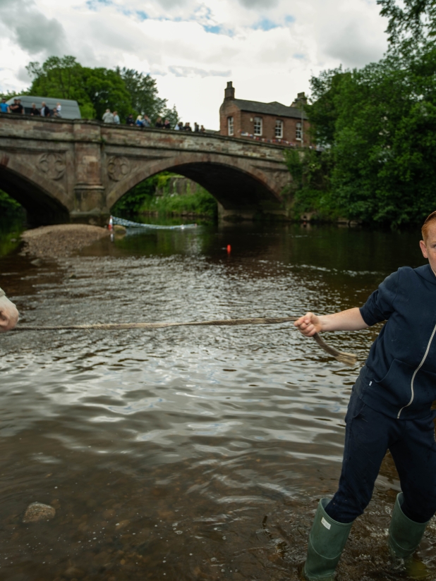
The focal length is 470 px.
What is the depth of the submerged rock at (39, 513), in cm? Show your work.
Endpoints: (23, 515), (55, 511)
Real size ~ 20.8 cm
Apparent size = sqrt((55 - 23)**2 + (515 - 511)**2) = 32 px
Depth = focal length * real size / apparent size = 470 * 20.8 / 32 = 305.5 cm
